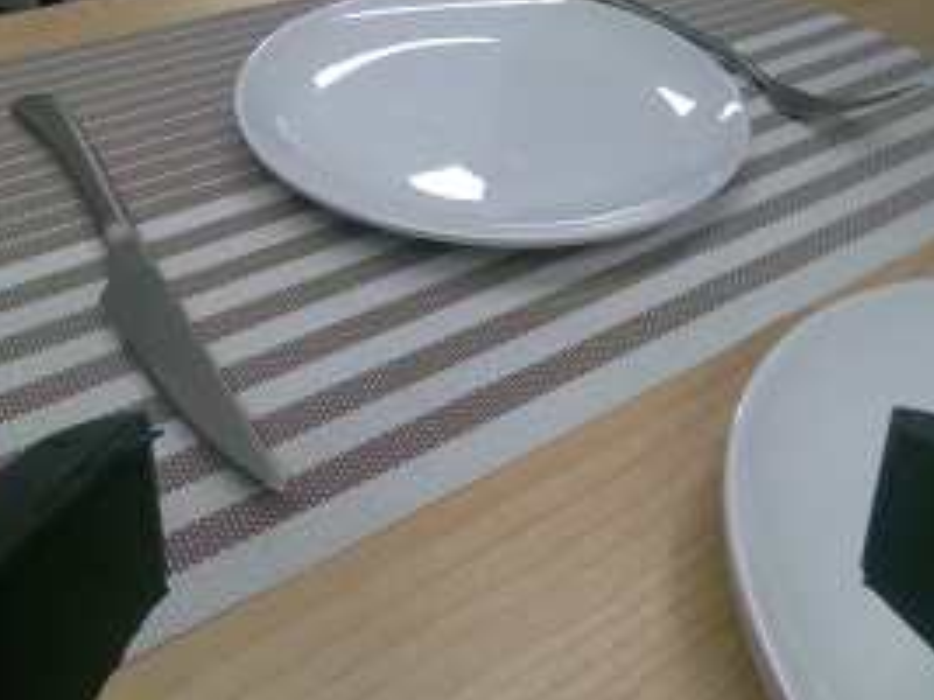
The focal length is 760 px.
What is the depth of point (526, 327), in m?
0.237
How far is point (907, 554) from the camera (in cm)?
8.9
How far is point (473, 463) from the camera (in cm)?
20.2
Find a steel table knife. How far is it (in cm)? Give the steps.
Position in the image: (148, 299)
Opposite edges: (108, 319), (166, 285)
Size in pixels = √((166 - 108)² + (319 - 285)²) = 67 px
Physical size ≈ 2.0 cm
Distance = focal length · physical size / size in pixels = 760 · 2.0 / 67 = 22.7 cm
